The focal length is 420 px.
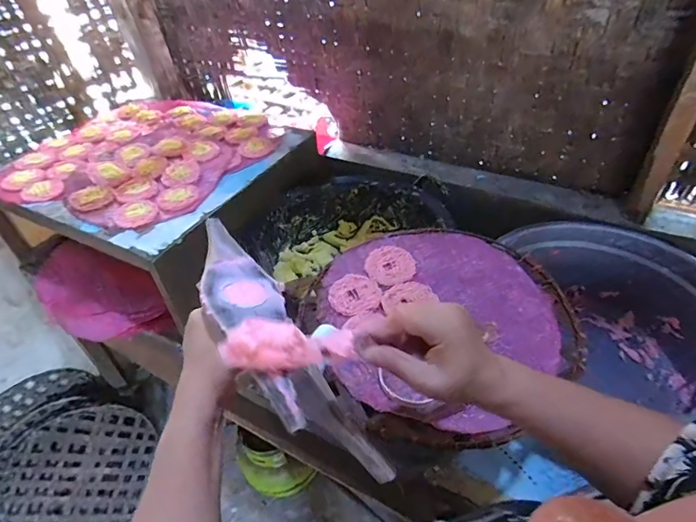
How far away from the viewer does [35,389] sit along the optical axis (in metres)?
1.272

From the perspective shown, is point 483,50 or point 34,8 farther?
point 34,8

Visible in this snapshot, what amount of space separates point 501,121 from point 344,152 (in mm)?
425

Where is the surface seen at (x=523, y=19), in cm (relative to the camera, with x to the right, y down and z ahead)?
(35.7, -49.2, 85.2)

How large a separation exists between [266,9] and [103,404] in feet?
4.368

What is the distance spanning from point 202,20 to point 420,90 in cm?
72.5

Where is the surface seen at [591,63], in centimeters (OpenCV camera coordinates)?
(48.9, -39.7, 84.1)

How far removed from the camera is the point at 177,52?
1.381m

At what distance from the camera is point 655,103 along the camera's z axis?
2.684 ft

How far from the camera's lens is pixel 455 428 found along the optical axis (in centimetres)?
47.9

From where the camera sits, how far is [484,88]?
38.86 inches

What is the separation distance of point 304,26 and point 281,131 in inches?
12.66

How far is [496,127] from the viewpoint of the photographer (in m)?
1.035

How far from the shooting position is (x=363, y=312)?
622 mm

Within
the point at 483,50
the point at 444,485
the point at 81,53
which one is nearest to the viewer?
the point at 444,485

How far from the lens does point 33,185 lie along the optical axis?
2.847 feet

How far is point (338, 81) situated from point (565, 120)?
0.595 meters

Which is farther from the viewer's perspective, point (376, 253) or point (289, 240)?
point (289, 240)

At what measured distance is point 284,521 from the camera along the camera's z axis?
4.149ft

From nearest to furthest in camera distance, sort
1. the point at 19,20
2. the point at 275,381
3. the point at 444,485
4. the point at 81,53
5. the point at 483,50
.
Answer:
the point at 275,381 < the point at 444,485 < the point at 483,50 < the point at 19,20 < the point at 81,53

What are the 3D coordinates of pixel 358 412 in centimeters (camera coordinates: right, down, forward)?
(1.3, 18.4, 51.0)

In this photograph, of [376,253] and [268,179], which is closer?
[376,253]

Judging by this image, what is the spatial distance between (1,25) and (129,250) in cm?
89.6
